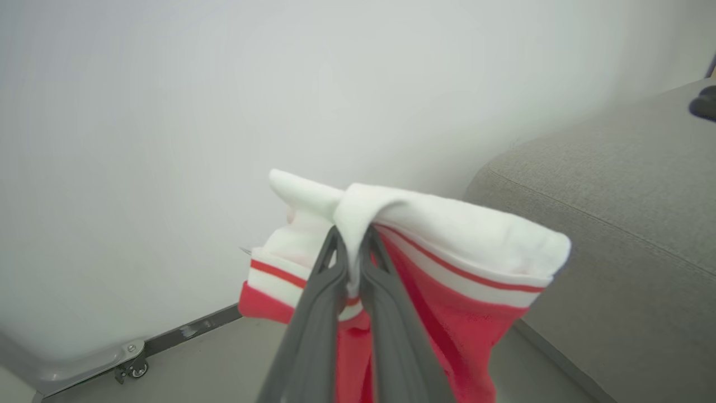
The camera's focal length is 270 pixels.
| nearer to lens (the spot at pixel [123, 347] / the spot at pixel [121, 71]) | The spot at pixel [121, 71]. |
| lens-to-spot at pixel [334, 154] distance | 623 millimeters. |
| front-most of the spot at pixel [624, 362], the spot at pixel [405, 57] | The spot at pixel [624, 362]. |
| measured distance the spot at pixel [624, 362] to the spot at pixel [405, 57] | 639 millimeters. |
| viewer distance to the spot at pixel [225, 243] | 611 millimeters. |
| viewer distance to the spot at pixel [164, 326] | 632 millimeters. |
